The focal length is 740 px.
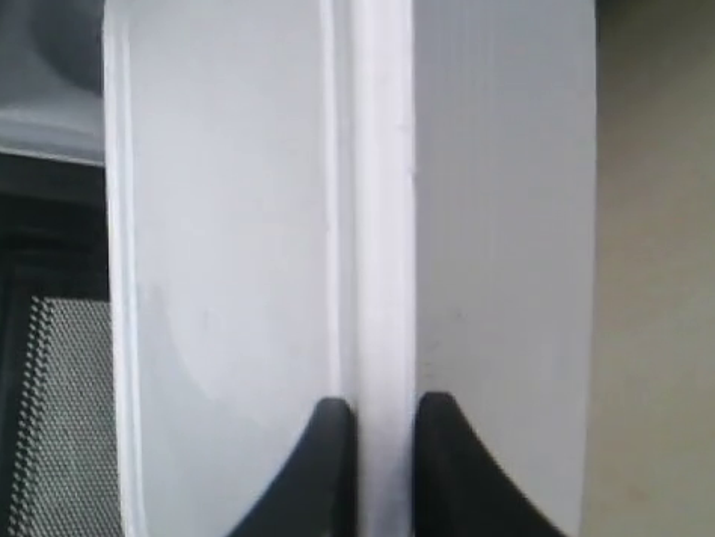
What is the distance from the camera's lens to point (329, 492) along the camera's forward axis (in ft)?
0.29

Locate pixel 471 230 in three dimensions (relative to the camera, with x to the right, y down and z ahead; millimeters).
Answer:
(26, -9, 165)

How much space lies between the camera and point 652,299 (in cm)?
25.0

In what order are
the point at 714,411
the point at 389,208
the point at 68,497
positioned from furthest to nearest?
the point at 68,497 > the point at 714,411 > the point at 389,208

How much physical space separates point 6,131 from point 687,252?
29.0 centimetres

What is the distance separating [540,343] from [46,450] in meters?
0.24

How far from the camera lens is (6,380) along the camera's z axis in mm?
334

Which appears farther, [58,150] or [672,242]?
[58,150]

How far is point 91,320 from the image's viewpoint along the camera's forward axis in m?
0.36

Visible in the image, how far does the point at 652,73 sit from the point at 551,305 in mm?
124

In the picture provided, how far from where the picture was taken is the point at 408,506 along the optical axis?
109 millimetres

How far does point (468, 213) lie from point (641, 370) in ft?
0.40

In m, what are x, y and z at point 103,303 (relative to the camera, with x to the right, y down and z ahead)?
(-0.123, 0.017, 0.368)

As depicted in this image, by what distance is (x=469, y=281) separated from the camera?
0.17 m

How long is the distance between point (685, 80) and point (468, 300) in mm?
136

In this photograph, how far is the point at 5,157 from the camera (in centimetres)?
36.1

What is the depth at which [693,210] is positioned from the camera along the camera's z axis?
0.781 feet

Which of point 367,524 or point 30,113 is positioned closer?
point 367,524

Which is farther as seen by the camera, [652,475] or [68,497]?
[68,497]

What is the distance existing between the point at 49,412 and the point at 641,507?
0.818 feet

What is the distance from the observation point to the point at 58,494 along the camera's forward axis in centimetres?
33.2

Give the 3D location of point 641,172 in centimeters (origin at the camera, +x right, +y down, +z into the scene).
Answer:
(10.1, -3.4, 26.2)

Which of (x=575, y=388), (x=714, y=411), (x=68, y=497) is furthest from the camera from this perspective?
(x=68, y=497)
